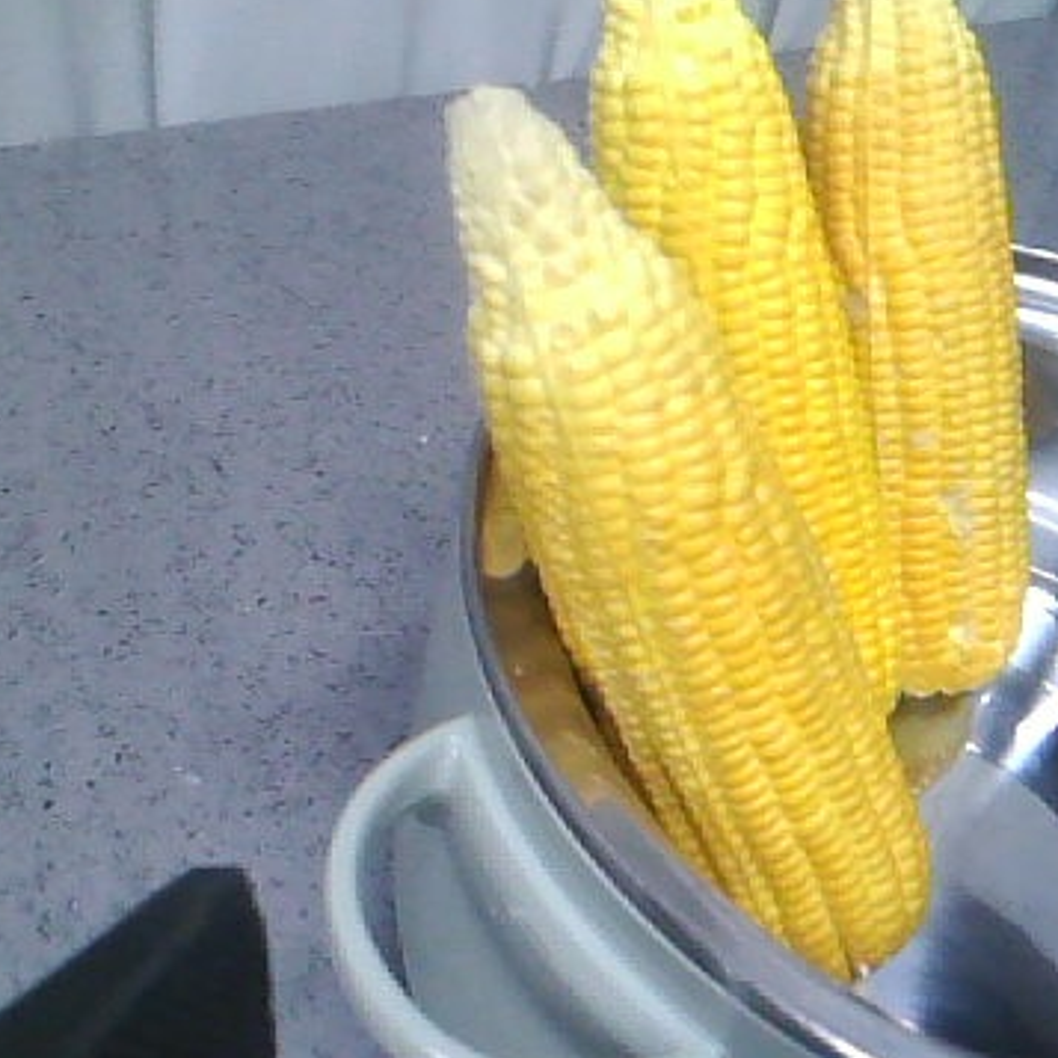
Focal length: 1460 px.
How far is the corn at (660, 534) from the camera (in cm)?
25.2
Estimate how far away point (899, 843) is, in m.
0.289
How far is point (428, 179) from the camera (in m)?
0.593
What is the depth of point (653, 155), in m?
0.280
